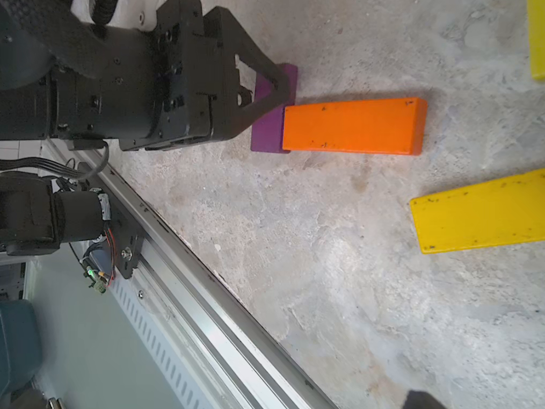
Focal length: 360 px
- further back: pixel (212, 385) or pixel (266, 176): Pixel (212, 385)
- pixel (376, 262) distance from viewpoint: 24.3 cm
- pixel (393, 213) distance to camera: 23.4 cm
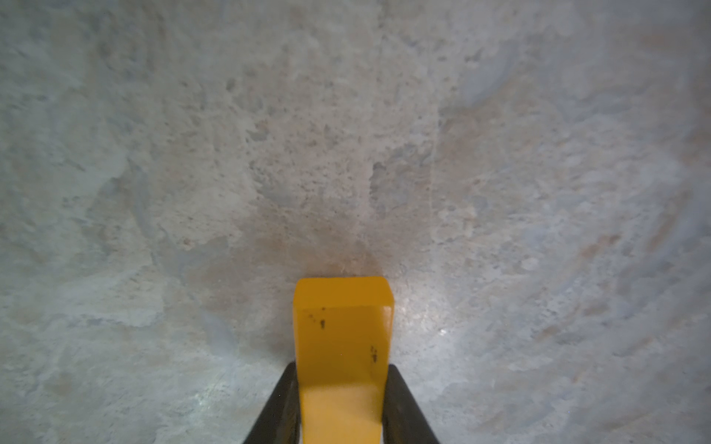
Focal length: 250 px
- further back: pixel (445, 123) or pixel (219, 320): Pixel (219, 320)
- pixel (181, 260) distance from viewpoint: 7.9 cm
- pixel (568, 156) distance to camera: 7.1 cm
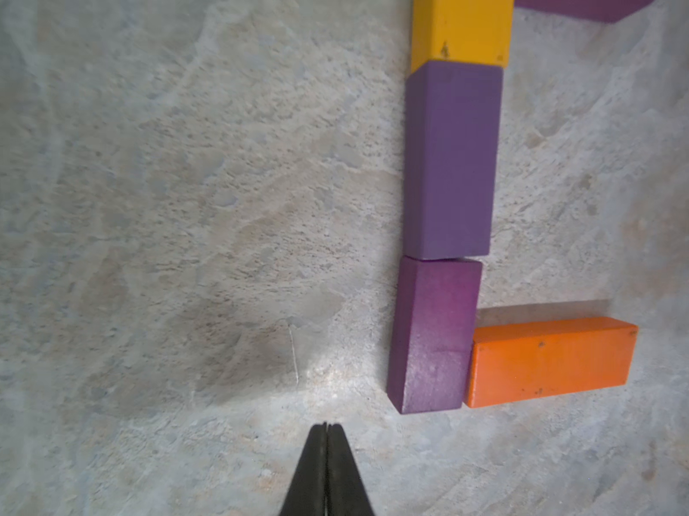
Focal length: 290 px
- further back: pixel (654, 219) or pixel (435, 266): Pixel (654, 219)
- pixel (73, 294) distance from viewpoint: 8.7 cm
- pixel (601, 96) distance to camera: 13.1 cm
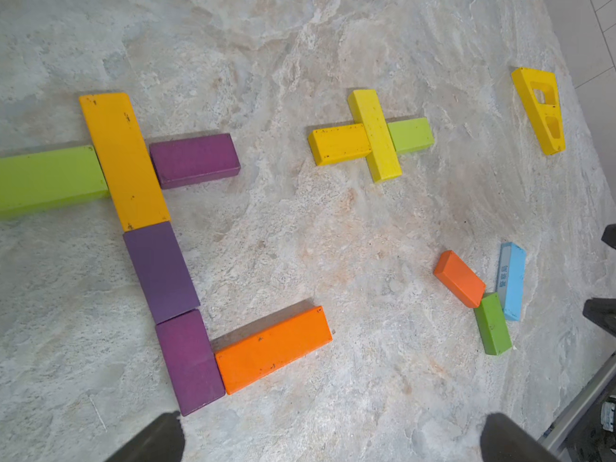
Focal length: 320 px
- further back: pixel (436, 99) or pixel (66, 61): Pixel (436, 99)
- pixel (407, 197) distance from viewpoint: 33.1 cm
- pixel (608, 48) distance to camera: 53.9 cm
